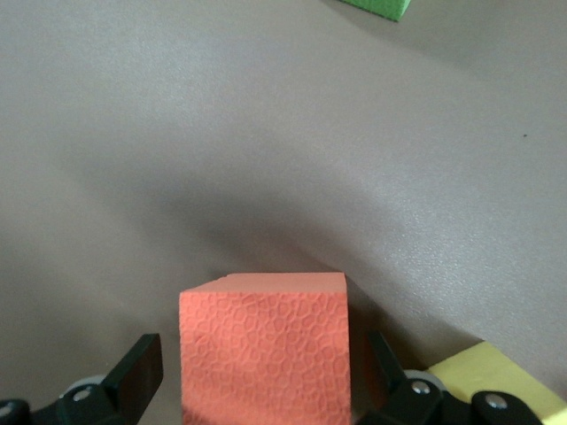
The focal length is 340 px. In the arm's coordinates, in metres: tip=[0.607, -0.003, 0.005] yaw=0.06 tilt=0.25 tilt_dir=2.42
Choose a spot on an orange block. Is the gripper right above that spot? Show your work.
Orange block: pixel (263, 351)
Spot straight below the gripper: (263, 338)
Offset right in the image ≈ 0.012 m
Offset up in the image ≈ 0.011 m, after correcting for the viewing angle (in raw pixels, the point is below the landing spot)
Image right, in the arm's axes = (cos(yaw), sin(yaw)) = (cos(0.06), sin(0.06)) = (0.998, 0.060)
Image up, in the arm's axes = (-sin(yaw), cos(yaw)) = (-0.060, 0.998)
Move = offset right × image right + offset up × image up = 0.012 × (0.998, 0.060) + 0.011 × (-0.060, 0.998) = (0.011, 0.012) m
New position = tip + move = (0.607, -0.003) + (0.011, 0.012) = (0.618, 0.009) m
Distance to move = √(0.011² + 0.012²) = 0.016 m
Lined up (within 0.02 m)? 0.016 < 0.02, so yes
